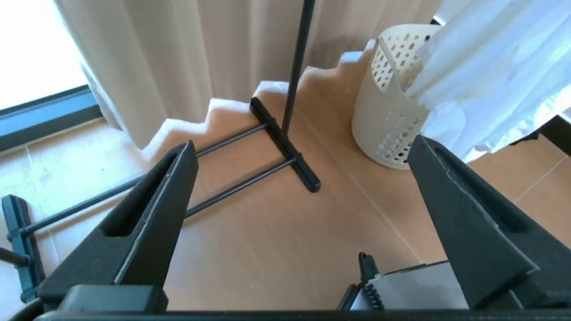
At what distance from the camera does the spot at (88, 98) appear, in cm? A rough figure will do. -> 92 centimetres
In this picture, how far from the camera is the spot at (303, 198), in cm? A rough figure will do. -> 90 centimetres
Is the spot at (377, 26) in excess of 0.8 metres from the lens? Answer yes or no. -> yes
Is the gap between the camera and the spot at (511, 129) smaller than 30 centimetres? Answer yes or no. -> no
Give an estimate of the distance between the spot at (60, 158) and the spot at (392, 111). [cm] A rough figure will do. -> 97 centimetres
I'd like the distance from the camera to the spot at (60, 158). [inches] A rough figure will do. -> 34 inches
